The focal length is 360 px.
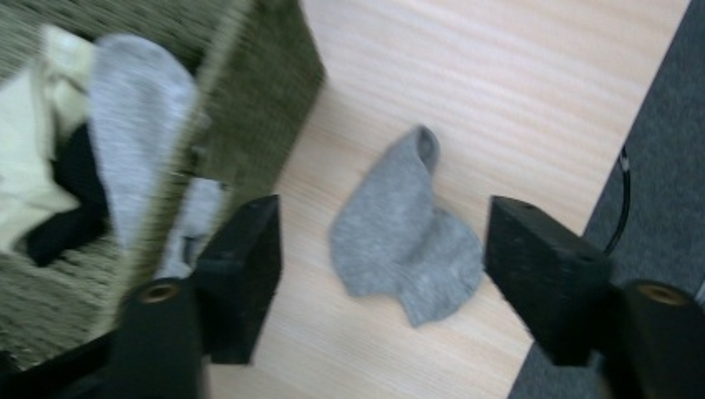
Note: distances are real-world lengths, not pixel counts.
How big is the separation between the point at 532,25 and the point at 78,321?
0.364 metres

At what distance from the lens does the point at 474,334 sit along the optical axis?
233 millimetres

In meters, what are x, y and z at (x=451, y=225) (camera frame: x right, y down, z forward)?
(0.062, 0.015, 0.224)

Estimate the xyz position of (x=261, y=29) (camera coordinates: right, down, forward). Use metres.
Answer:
(-0.034, -0.065, 0.137)

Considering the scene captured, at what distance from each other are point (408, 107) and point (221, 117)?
134 millimetres

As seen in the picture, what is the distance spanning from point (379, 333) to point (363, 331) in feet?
0.036

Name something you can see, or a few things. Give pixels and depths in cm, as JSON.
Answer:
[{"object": "grey sock", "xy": [403, 241], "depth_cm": 21.3}]

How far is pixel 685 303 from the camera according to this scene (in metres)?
0.062

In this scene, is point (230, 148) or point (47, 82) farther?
point (47, 82)

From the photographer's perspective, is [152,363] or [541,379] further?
[541,379]

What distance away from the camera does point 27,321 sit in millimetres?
254

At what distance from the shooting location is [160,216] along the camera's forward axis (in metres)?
0.130

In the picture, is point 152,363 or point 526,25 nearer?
point 152,363

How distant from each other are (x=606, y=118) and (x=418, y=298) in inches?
6.46

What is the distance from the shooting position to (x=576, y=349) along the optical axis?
0.072 metres

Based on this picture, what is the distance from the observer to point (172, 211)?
13.4 cm

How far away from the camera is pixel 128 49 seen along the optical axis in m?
0.201

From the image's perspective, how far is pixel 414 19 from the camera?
0.235m
